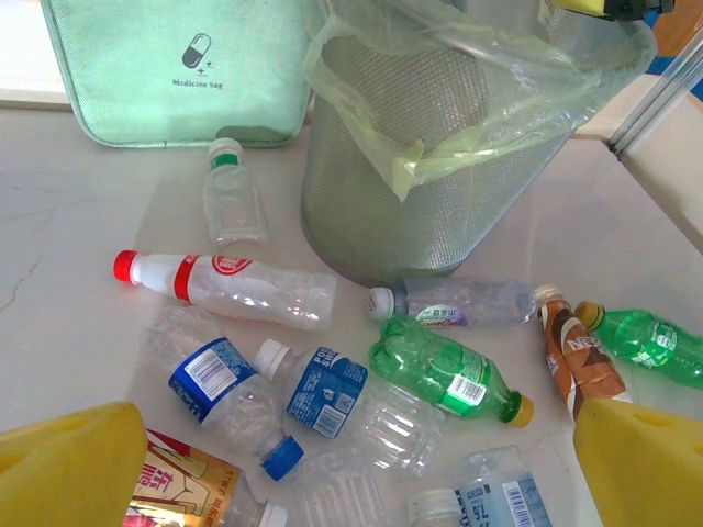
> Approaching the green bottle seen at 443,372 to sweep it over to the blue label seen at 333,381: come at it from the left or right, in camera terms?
Right.
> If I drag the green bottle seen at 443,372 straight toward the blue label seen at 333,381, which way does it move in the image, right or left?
Left.
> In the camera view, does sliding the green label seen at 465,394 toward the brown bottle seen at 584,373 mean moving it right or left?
Right.
